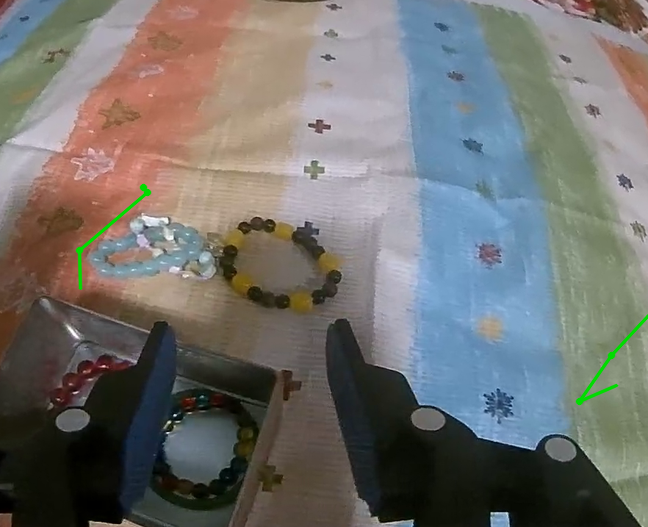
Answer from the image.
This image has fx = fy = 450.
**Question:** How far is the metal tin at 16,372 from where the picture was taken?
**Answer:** Depth: 19.7 centimetres.

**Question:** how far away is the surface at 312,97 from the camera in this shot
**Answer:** Its depth is about 40.7 centimetres.

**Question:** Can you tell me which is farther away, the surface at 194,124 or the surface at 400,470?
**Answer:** That's the surface at 194,124.

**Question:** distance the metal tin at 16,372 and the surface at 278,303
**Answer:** approx 16.6 centimetres

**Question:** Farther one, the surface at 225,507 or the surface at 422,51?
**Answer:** That would be the surface at 422,51.

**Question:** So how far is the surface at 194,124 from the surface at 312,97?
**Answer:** Looks like 11.4 centimetres.

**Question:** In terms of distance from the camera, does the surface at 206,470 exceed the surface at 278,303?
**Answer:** No

